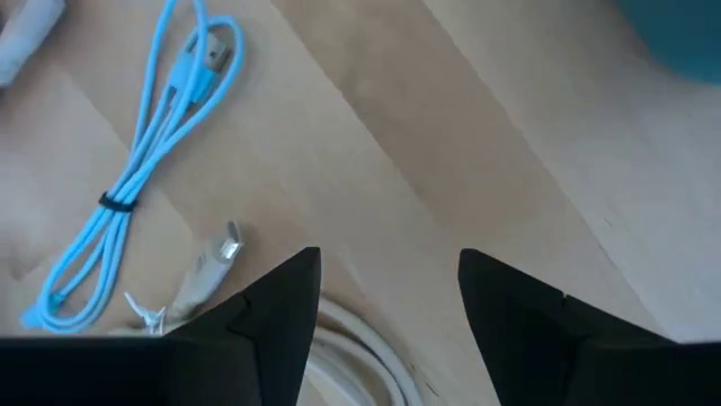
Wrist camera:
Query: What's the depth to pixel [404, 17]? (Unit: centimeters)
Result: The camera sees pixel [404, 17] at a depth of 14.3 centimeters.
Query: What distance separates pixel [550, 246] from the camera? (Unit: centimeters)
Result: Along the camera's viewing axis, pixel [550, 246] is 14.8 centimeters out.
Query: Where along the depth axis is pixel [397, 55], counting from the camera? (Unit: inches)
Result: The distance from the camera to pixel [397, 55] is 5.7 inches.
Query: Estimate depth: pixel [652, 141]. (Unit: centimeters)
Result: Looking through the camera, pixel [652, 141] is about 13.8 centimeters away.
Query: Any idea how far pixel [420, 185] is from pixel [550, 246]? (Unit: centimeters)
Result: The direct distance between pixel [420, 185] and pixel [550, 246] works out to 5.8 centimeters.
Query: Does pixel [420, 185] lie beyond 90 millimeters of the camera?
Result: Yes.
